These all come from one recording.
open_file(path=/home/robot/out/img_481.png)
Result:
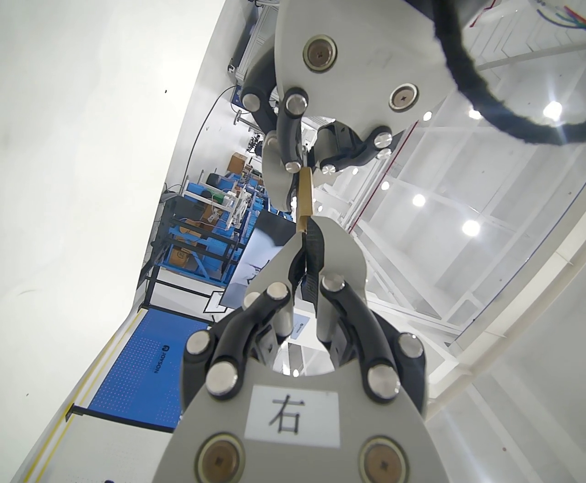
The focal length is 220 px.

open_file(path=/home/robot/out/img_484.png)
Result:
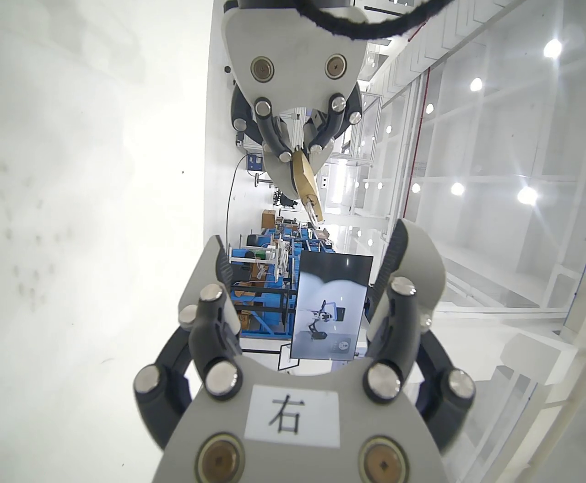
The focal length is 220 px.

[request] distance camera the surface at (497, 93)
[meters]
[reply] About 4.0 m from the camera.
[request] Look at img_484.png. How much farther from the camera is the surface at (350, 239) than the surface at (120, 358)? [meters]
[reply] by 7.1 m
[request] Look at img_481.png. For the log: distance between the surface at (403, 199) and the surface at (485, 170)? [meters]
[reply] Looks like 2.0 m.
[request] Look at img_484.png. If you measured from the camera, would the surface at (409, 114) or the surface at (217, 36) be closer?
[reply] The surface at (217, 36) is closest.
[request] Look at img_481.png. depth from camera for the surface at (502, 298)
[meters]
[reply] I'd say 3.5 m.
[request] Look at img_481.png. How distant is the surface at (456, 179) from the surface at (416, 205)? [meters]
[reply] Around 1.1 m.
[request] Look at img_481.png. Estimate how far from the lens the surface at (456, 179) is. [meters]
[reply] 5.0 m from the camera.
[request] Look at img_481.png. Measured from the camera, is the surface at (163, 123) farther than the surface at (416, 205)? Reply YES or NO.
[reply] NO
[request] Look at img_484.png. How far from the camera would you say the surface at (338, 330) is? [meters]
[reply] Close to 2.4 m.
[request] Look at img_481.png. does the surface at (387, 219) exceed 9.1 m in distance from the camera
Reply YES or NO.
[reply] NO
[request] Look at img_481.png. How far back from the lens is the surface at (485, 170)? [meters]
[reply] The depth is 4.4 m.
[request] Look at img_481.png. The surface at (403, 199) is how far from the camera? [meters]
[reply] 6.2 m.
